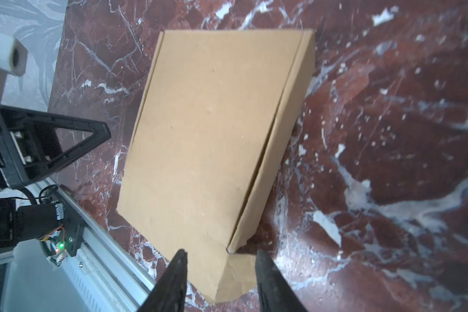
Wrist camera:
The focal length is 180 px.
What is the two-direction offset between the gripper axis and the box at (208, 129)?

0.7 cm to the left; 4.0 cm up.

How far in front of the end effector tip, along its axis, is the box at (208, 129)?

8.2 cm.

